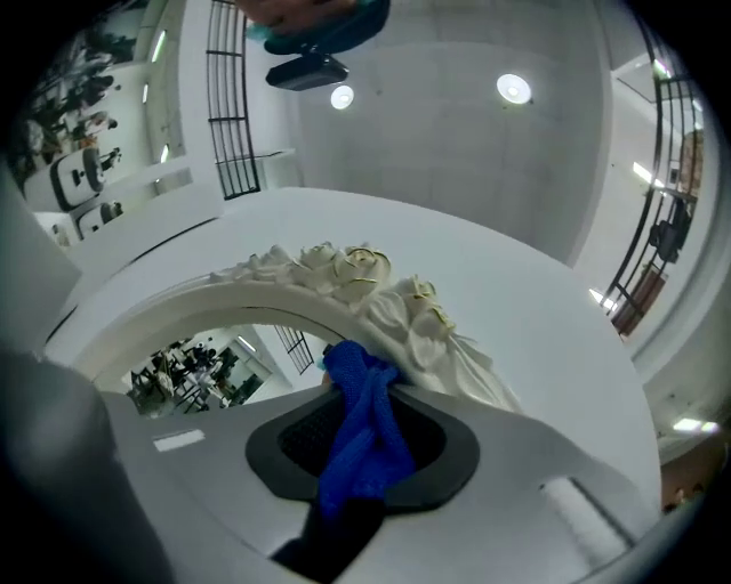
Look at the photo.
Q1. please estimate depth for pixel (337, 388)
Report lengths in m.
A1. 0.093 m

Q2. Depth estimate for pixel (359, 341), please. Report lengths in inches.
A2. 5.4 in

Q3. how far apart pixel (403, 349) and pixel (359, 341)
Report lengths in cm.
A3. 4.2 cm

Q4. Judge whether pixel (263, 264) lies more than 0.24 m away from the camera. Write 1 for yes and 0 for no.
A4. 0

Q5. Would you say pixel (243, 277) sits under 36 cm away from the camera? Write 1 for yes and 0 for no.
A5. 1

